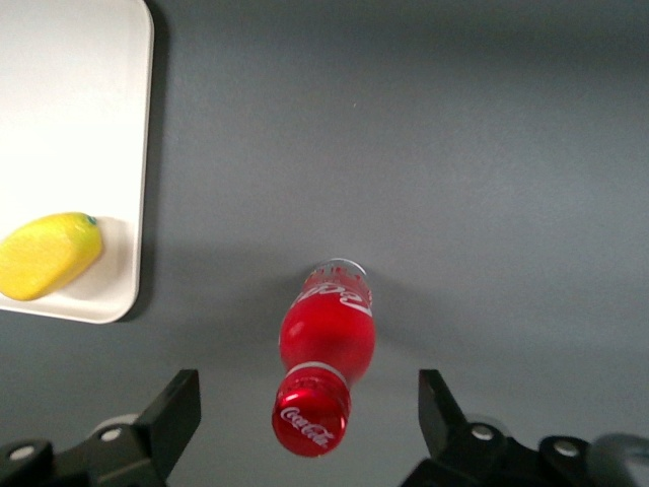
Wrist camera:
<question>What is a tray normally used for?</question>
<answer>It is used for holding or carrying things, such as food.</answer>
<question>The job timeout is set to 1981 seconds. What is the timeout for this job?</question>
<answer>The timeout is 1981 seconds.</answer>
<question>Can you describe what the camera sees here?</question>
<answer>A red Coca-Cola bottle stands on a plain grey surface between two black gripper fingers at the bottom of the view. To the left, a pale tray holds a yellow fruit that looks like a lemon or mango. The rest of the surface is empty.</answer>
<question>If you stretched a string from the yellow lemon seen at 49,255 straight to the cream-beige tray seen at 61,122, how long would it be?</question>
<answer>About 11.0 centimeters</answer>
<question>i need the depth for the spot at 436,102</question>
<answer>About 29.2 centimeters</answer>
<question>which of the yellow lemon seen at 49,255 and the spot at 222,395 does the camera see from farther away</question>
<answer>The spot at 222,395</answer>
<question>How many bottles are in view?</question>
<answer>Just one.</answer>
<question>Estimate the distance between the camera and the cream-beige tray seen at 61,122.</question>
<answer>About 30.7 centimeters</answer>
